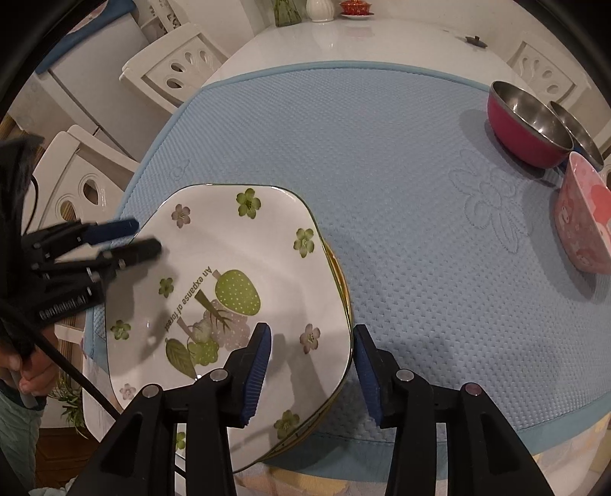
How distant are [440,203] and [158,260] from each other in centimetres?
23.5

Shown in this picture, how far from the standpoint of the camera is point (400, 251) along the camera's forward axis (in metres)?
0.163

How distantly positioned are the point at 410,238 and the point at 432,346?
0.265ft

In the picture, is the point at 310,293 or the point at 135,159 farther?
the point at 135,159

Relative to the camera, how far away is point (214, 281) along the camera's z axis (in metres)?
0.159

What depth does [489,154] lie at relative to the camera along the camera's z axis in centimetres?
17.2

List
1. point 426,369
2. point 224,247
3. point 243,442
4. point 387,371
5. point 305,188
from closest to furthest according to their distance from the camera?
point 387,371 → point 243,442 → point 426,369 → point 224,247 → point 305,188

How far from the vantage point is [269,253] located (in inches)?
5.87

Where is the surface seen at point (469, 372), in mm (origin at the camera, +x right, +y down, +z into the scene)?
(114, 72, 126)

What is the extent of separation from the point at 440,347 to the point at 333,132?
21.8 centimetres

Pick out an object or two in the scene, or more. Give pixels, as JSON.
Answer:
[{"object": "pink bowl", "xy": [584, 225]}, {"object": "red bowl", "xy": [523, 126]}]

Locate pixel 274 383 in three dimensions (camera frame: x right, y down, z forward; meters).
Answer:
(-0.019, 0.063, 0.121)

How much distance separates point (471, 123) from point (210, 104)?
37.5cm

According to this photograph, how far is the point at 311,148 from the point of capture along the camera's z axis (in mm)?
209

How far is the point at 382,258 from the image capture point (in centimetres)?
16.4

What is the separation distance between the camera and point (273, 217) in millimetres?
144

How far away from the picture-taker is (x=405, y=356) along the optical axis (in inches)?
5.52

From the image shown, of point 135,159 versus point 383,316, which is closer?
point 383,316
